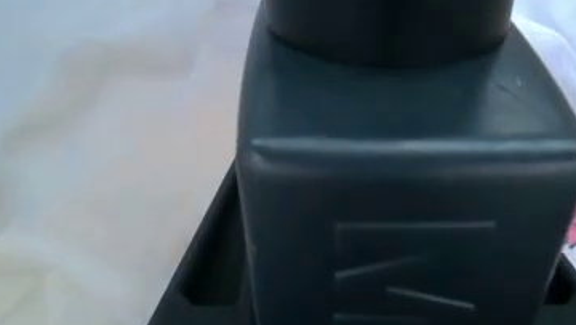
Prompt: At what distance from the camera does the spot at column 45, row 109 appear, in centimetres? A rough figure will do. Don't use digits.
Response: Twelve centimetres.

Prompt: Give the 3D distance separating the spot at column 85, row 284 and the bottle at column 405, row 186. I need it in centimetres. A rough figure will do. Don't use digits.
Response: Eleven centimetres.

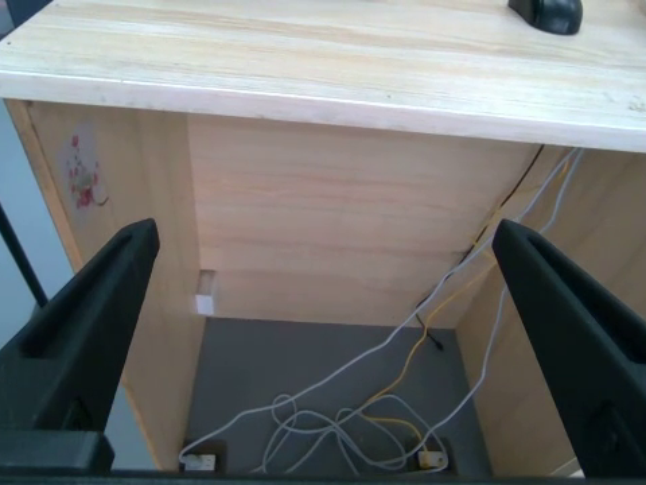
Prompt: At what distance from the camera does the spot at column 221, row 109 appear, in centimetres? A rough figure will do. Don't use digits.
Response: Twenty-eight centimetres.

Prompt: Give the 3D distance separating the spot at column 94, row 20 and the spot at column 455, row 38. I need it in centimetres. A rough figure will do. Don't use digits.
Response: Twenty-nine centimetres.

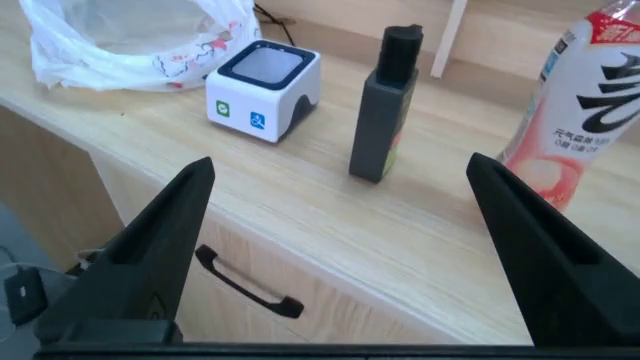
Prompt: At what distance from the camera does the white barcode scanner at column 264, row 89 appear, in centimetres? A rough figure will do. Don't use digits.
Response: Thirty-four centimetres.

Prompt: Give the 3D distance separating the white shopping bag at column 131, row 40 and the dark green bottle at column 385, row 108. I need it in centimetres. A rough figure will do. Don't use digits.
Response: Fifty centimetres.

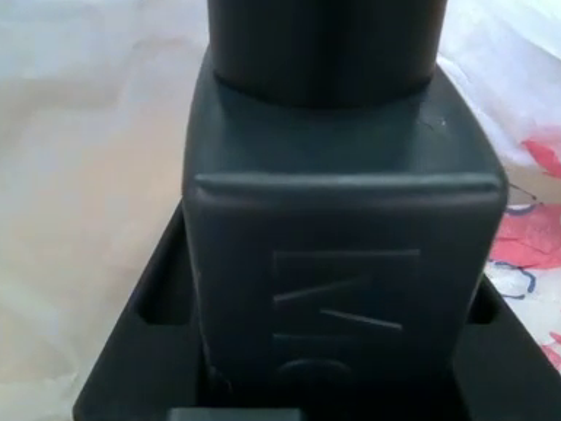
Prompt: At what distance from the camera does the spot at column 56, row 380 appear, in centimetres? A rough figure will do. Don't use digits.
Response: Thirteen centimetres.

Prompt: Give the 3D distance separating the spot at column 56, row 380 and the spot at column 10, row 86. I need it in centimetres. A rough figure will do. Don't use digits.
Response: Eight centimetres.

